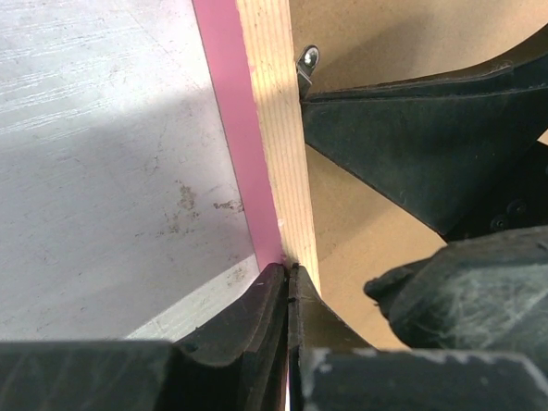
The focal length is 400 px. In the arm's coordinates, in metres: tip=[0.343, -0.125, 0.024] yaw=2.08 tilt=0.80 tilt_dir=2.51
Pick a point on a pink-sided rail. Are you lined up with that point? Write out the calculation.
Pink-sided rail: pixel (220, 31)
Where the gripper would land if lowered vertically: (258, 251)
Offset right in the image ≈ -0.014 m
Offset up in the image ≈ 0.082 m
Image right, in the arm's axes = (cos(yaw), sin(yaw)) = (cos(2.08), sin(2.08)) = (-0.487, 0.873)
Image up, in the arm's axes = (-sin(yaw), cos(yaw)) = (-0.873, -0.487)
Move = offset right × image right + offset up × image up = -0.014 × (-0.487, 0.873) + 0.082 × (-0.873, -0.487) = (-0.065, -0.052) m
New position = tip + move = (0.343, -0.125) + (-0.065, -0.052) = (0.278, -0.177) m
Length of the move = √((-0.065)² + (-0.052)²) = 0.083 m
Lined up (within 0.02 m)? 0.083 ≥ 0.02, so no
